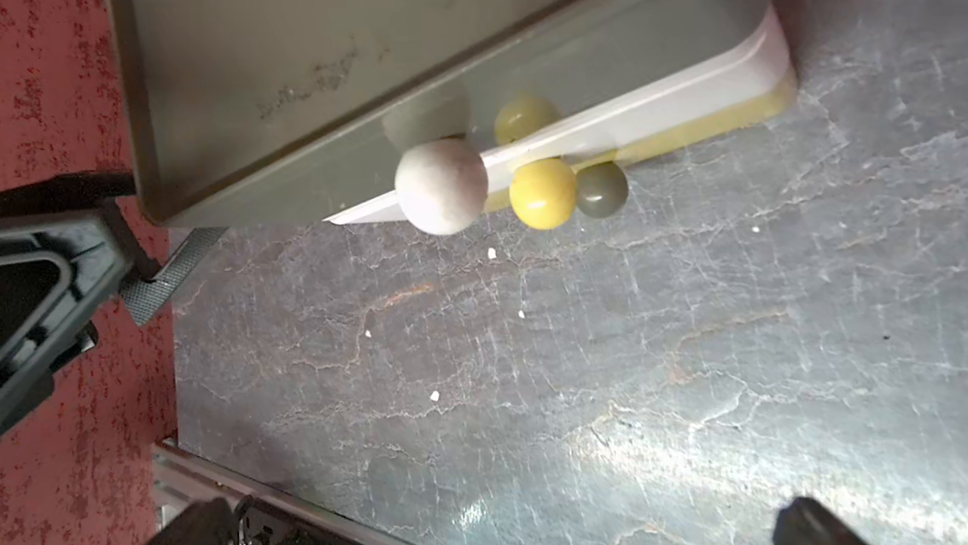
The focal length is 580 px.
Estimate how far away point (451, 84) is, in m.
0.14
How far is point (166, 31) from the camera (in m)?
0.19
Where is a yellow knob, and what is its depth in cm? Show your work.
Pixel: (545, 182)
Endpoints: (509, 193), (576, 193)
Span in pixels = 576 - 509 = 67 px
Physical span ≈ 2.8 cm
Depth = focal length * physical span / span in pixels = 580 * 2.8 / 67 = 24.2 cm
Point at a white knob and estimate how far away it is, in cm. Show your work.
Pixel: (443, 171)
Endpoints: (397, 198), (487, 176)
Span in pixels = sqrt((487 - 397)^2 + (198 - 176)^2) = 93 px
Physical span ≈ 2.7 cm
Depth = focal length * physical span / span in pixels = 580 * 2.7 / 93 = 16.8 cm
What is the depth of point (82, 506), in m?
0.65
